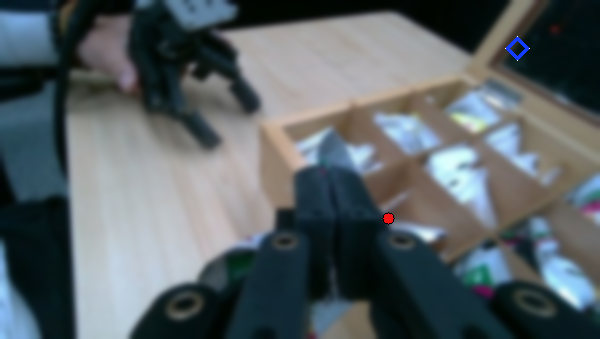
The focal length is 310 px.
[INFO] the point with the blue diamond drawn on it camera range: 28.9 cm
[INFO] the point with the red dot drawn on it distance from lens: 25.3 cm
